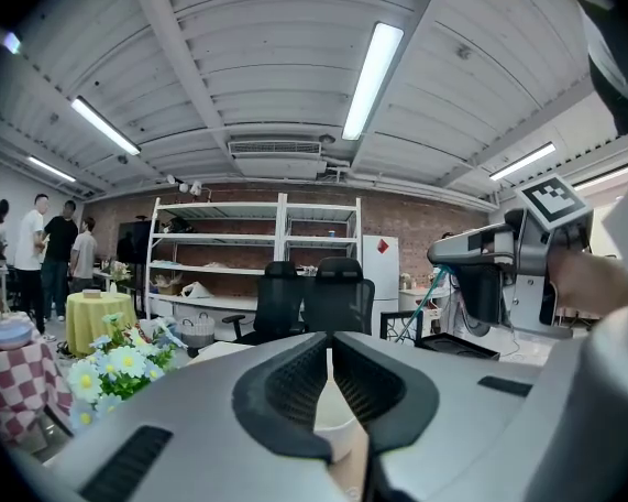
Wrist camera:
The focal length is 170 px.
Prompt: How far off is pixel <238, 175> from pixel <268, 164>? In meters, please.
Response: ~0.71 metres

Prompt: How far off is pixel <306, 299> from pixel <397, 179>? In meters, please.
Response: ~2.40 metres

Prompt: How far off is pixel <221, 183> from pixel <320, 258>? In meters, please.
Response: ~2.21 metres

Prompt: Let me know whether pixel <238, 175> is farther from the camera than 1 metre. (yes/no)
Response: Yes

Prompt: Which one is closer to the lens, pixel <320, 258> or pixel <220, 264>, in this image?
Response: Pixel <220, 264>

Prompt: between pixel <306, 299> and pixel <268, 164> which is further from camera
Response: Pixel <268, 164>

